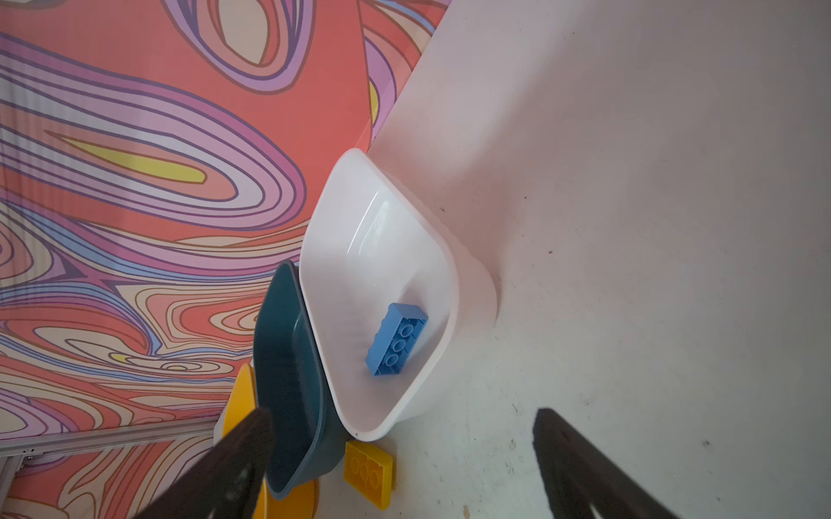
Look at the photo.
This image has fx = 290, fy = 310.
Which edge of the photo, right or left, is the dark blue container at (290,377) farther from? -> right
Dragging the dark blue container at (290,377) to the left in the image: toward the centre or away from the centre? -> away from the centre
